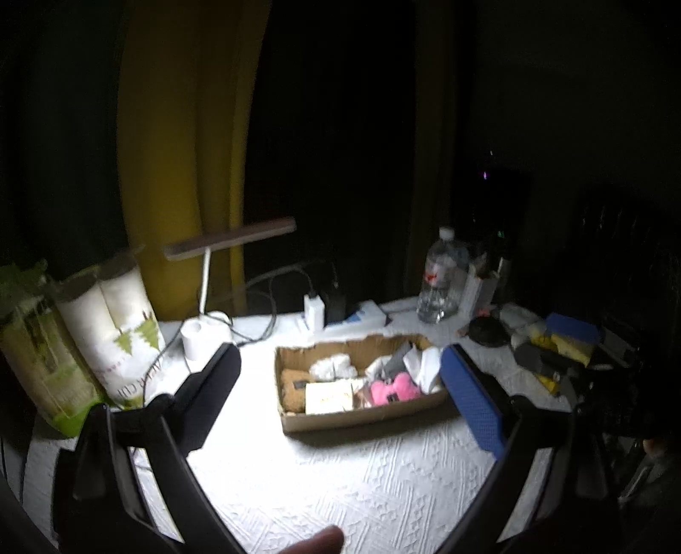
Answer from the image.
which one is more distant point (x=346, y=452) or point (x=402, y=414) point (x=402, y=414)
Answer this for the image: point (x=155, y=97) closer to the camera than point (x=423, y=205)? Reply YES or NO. YES
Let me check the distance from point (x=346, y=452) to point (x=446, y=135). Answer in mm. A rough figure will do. 1164
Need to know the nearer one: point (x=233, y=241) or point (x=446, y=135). point (x=233, y=241)
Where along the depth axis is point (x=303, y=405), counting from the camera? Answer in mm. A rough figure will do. 337
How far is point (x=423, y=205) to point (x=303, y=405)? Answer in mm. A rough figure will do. 963
